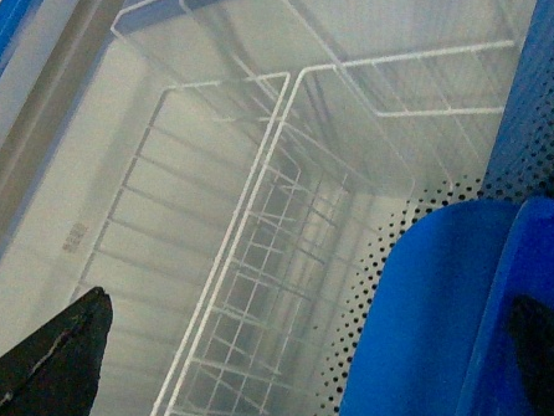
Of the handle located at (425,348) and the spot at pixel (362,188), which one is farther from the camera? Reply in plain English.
The spot at pixel (362,188) is farther.
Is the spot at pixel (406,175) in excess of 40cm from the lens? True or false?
true
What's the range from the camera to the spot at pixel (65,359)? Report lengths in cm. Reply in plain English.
Looks like 8.0cm.
